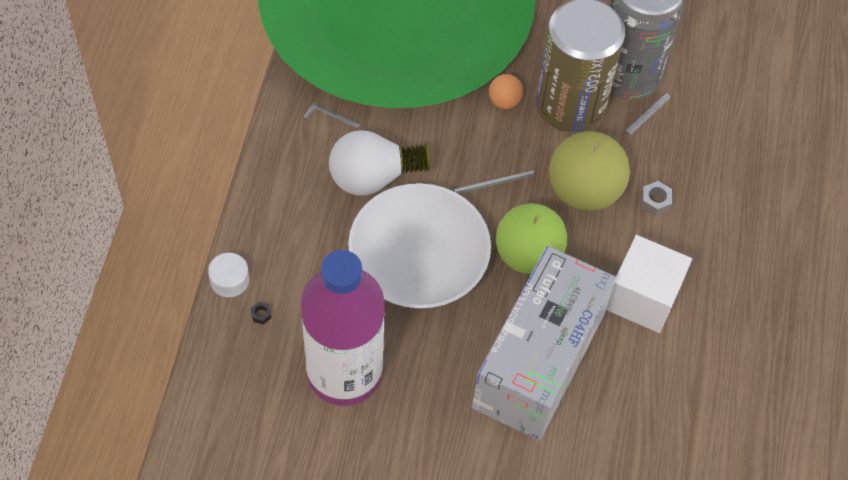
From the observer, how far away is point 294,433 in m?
1.195

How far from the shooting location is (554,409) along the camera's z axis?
1.192m

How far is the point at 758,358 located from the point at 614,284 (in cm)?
14.4

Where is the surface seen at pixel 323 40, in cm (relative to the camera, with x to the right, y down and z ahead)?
(-9.5, -18.9, 138.3)

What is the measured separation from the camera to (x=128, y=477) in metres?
2.004

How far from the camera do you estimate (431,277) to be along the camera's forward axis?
126.5 cm

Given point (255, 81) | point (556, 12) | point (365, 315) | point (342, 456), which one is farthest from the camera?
point (255, 81)

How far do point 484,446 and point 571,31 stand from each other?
0.362 m

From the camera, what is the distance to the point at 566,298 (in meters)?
1.183

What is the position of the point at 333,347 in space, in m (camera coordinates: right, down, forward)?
(-0.069, 0.082, 1.110)

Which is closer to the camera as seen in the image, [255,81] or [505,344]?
[505,344]

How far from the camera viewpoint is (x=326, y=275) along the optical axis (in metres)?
1.060

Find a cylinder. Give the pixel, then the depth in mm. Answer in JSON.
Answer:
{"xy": [228, 274], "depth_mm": 1241}

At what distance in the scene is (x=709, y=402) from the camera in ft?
4.009

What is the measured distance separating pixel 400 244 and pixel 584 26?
24.8 cm

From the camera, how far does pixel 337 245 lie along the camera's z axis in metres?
1.282

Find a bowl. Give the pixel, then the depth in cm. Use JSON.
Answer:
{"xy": [421, 244], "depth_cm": 128.1}

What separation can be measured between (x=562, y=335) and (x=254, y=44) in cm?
132.4

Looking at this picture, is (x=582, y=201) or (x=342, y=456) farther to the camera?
(x=582, y=201)
